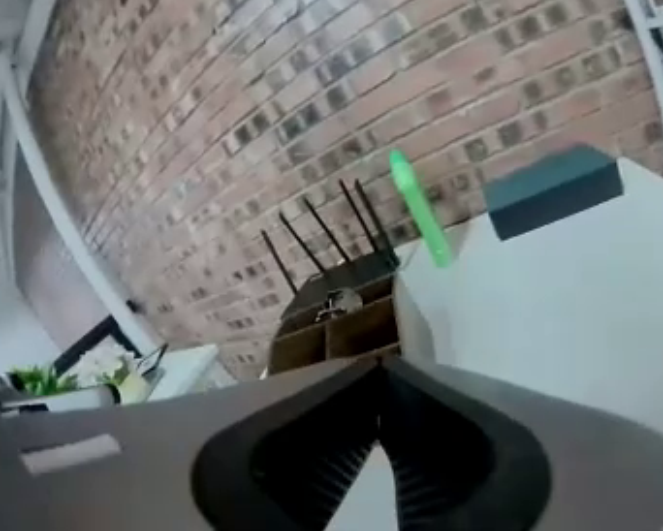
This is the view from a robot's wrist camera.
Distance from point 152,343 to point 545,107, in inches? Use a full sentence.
As the crow flies, point 545,107 to point 152,343 is 71.3 inches.
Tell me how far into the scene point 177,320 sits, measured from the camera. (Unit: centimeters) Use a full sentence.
In this image, the depth of point 177,320 is roughly 142.8 centimeters.
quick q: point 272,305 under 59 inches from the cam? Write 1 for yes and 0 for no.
1
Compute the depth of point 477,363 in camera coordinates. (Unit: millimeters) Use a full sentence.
In camera coordinates, point 477,363 has a depth of 316 millimeters.
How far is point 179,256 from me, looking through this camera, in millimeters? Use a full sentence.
The distance between the lens and point 179,256 is 1137 millimeters.
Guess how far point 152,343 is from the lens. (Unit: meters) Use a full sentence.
The z-distance from the camera to point 152,343 is 1.423 meters.
